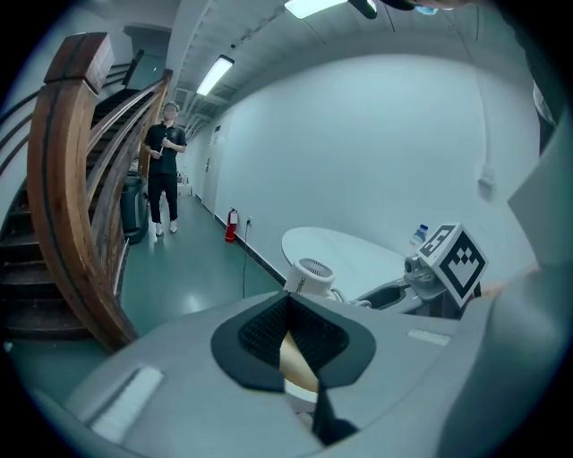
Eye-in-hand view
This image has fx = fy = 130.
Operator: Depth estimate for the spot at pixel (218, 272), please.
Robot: around 1.27 meters
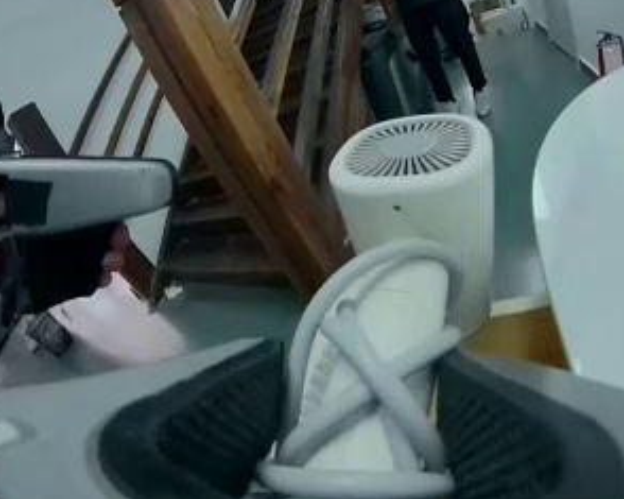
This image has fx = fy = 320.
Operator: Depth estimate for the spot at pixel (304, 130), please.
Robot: around 1.04 meters
